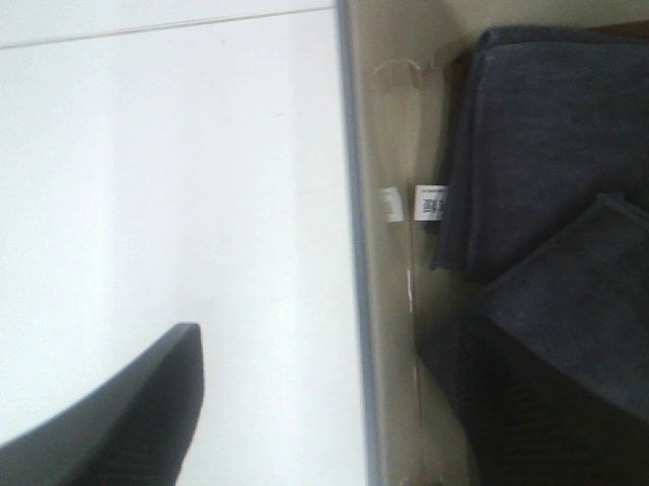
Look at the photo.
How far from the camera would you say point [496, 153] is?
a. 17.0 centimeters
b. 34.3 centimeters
b.

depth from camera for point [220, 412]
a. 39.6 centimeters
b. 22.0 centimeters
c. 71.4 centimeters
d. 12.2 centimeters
a.

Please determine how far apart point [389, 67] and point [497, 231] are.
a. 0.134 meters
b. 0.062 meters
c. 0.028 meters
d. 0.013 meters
a.

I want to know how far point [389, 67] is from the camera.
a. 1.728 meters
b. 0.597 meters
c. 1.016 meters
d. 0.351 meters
d.

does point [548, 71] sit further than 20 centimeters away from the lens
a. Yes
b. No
a.

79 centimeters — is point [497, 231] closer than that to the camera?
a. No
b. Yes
b.

